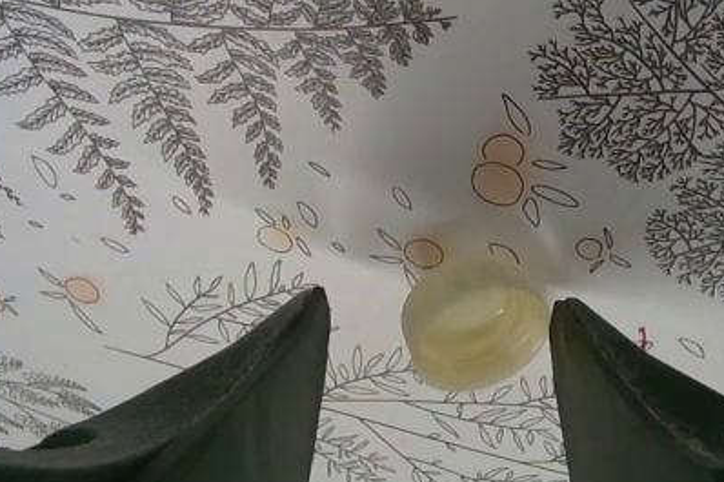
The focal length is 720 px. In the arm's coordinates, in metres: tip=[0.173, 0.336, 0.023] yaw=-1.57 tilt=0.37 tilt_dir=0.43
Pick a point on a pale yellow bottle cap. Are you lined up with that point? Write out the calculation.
Pale yellow bottle cap: pixel (475, 321)
Spot straight below the gripper: (439, 299)
Error right in the picture ≈ 0.008 m
Error up in the picture ≈ -0.004 m
Picture right, in the arm's axes = (cos(yaw), sin(yaw)) = (cos(-1.57), sin(-1.57)) = (0.001, -1.000)
Picture up, in the arm's axes = (-sin(yaw), cos(yaw)) = (1.000, 0.001)
Move = error right · picture right + error up · picture up = 0.008 · (0.001, -1.000) + (-0.004) · (1.000, 0.001) = (-0.004, -0.008) m
Goal = tip + move = (0.173, 0.336) + (-0.004, -0.008) = (0.169, 0.328) m
Length of the move = √((-0.004)² + (-0.008)²) = 0.009 m
Lined up (within 0.02 m)? 0.009 < 0.02, so yes
